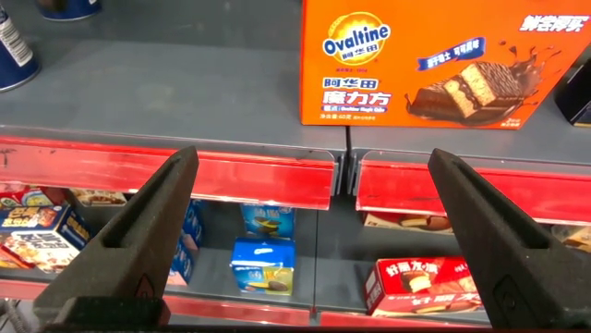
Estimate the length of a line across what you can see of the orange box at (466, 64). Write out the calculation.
Real size ≈ 17.3 cm
Opposite edges: (302, 64), (569, 64)
Apparent size = 569 - 302 = 267 px
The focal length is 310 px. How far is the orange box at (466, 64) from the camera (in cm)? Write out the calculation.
Depth = focal length · real size / apparent size = 310 · 17.3 / 267 = 20.1 cm
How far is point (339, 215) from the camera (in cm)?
64.5
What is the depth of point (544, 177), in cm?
21.8
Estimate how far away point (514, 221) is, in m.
0.086
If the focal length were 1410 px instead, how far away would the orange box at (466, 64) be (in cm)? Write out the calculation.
Depth = focal length · real size / apparent size = 1410 · 17.3 / 267 = 91.4 cm
